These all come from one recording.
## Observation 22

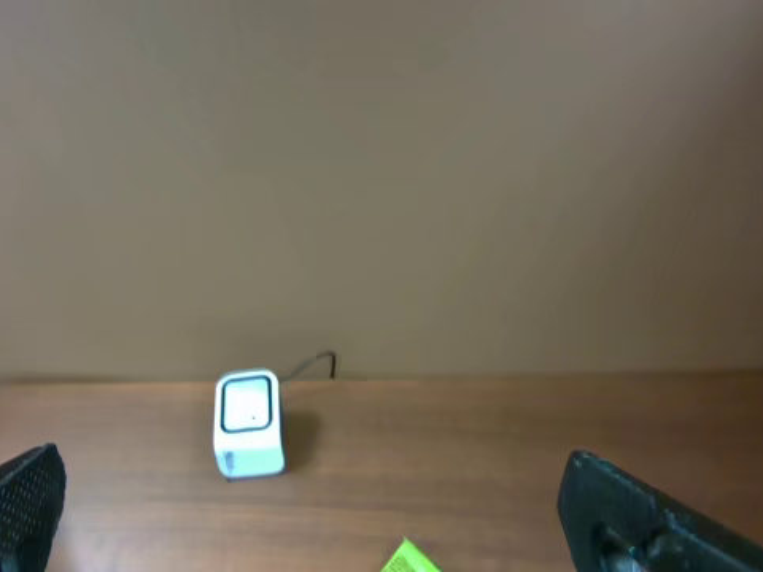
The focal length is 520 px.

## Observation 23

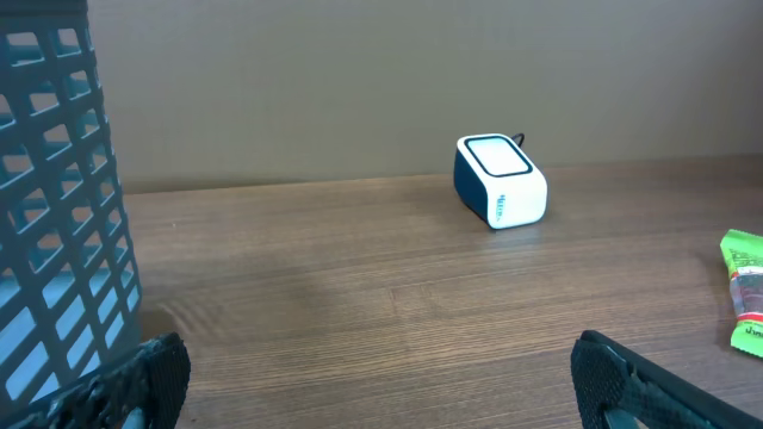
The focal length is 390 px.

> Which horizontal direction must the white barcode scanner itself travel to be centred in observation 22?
right
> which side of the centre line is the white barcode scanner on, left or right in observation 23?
right
